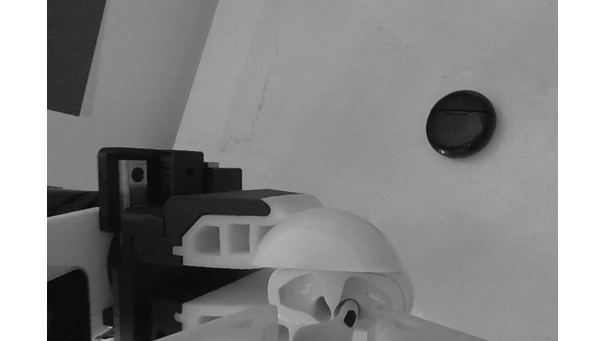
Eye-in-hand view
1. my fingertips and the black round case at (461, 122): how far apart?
Straight-line range from the fingertips to the black round case at (461, 122): 0.202 m.
